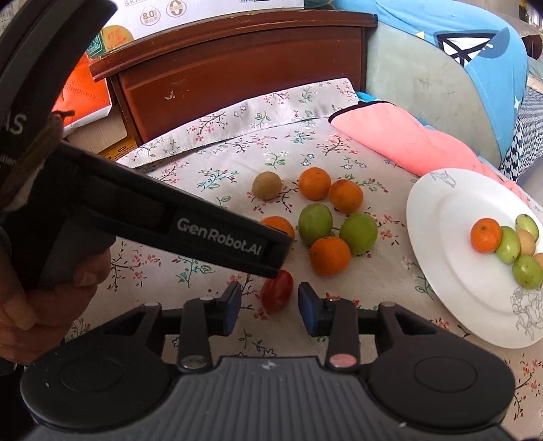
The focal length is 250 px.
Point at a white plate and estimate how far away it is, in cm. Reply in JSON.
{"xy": [475, 287], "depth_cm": 14.8}
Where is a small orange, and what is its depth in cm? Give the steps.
Pixel: (314, 183)
Edge pixels: (308, 199), (319, 168)
Span in pixels = sqrt((319 - 308)**2 + (199 - 168)**2) = 33 px
Real span ~ 3.1 cm
Depth = focal length * real span / span in pixels = 250 * 3.1 / 33 = 23.5 cm
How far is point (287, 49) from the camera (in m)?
0.332
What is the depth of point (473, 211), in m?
0.196
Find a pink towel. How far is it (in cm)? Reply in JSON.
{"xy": [383, 127], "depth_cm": 28.1}
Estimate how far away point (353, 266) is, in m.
0.185
